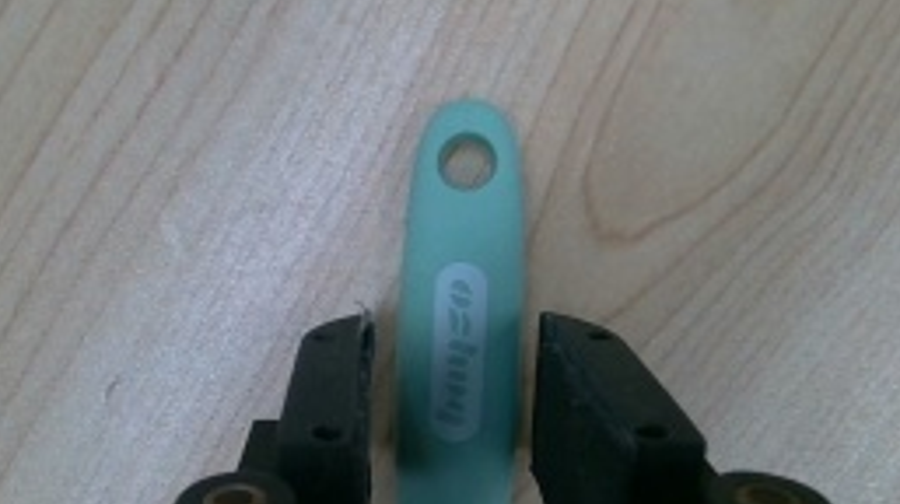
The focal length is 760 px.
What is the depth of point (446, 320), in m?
0.091
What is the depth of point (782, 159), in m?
0.107
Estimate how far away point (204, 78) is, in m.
0.112
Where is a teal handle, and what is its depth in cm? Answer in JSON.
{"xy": [464, 222], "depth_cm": 9.1}
